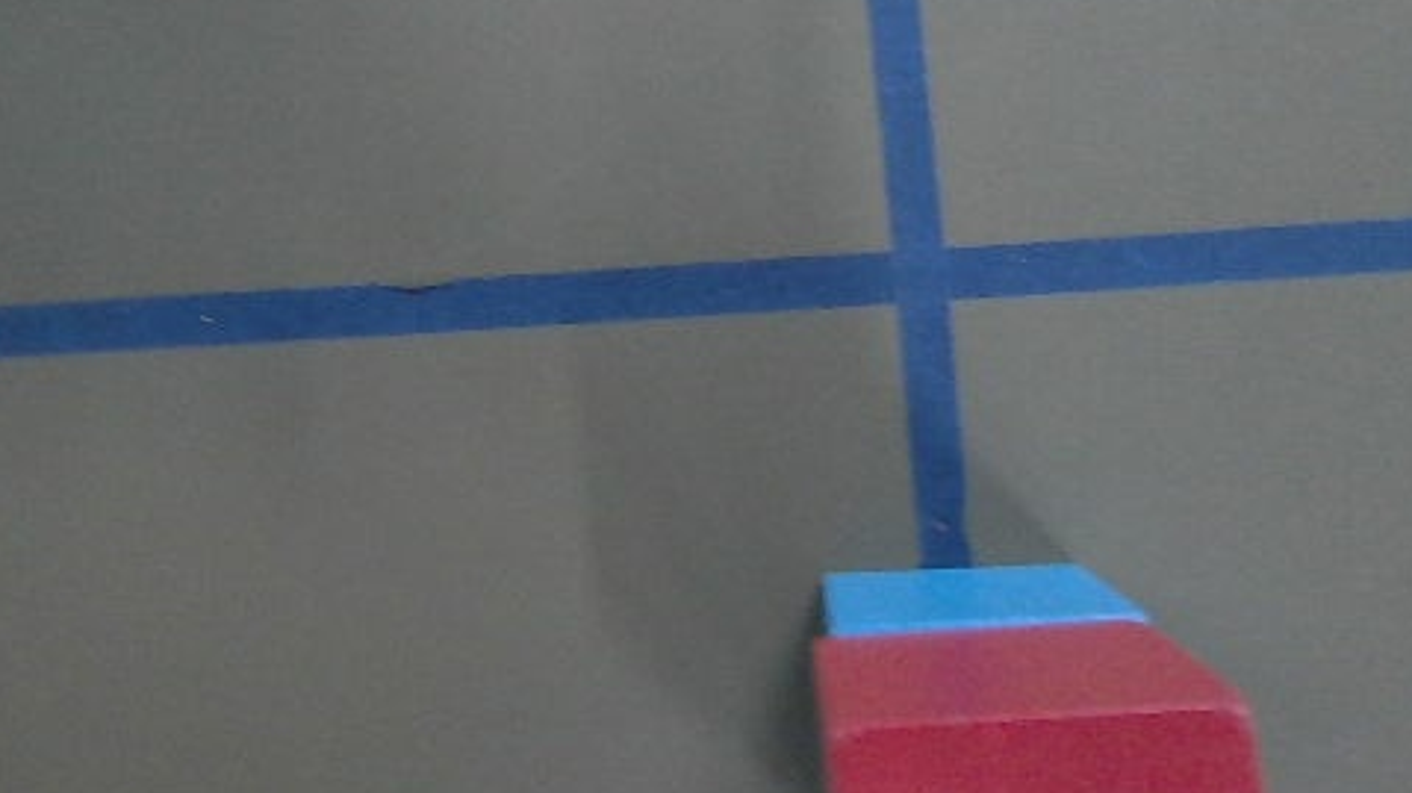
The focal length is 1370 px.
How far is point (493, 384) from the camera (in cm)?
26.0
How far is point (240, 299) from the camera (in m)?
0.26
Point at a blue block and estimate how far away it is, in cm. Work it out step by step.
Location: (1018, 596)
Opposite edges: (826, 605), (1117, 594)
Apparent size = sqrt((1117 - 826)^2 + (605 - 594)^2) = 291 px
True size: about 4.8 cm
Depth = focal length * true size / apparent size = 1370 * 4.8 / 291 = 22.6 cm
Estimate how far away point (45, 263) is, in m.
0.27
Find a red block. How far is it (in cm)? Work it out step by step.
Location: (1018, 773)
Opposite edges: (829, 772), (1257, 772)
Apparent size = 1257 - 829 = 428 px
True size: about 5.1 cm
Depth = focal length * true size / apparent size = 1370 * 5.1 / 428 = 16.3 cm
